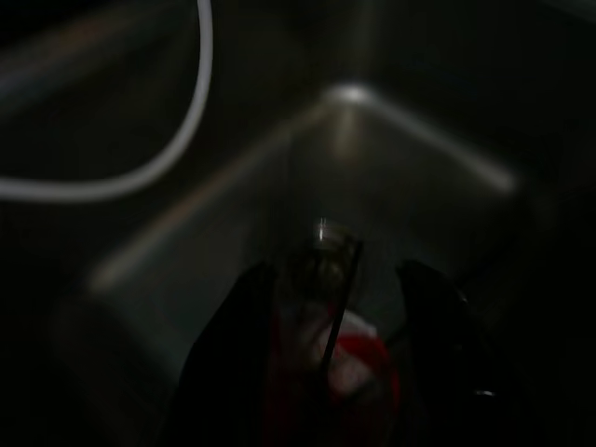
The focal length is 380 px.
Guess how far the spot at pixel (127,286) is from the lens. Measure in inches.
13.3 inches.
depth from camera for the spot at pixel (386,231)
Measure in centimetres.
38.4 centimetres.
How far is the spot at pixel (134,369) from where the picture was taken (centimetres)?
30.3 centimetres.
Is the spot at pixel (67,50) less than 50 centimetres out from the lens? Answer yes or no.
Yes.
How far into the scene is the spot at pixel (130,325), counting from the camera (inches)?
12.7 inches.
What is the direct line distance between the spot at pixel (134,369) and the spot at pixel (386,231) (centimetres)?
26.6 centimetres.
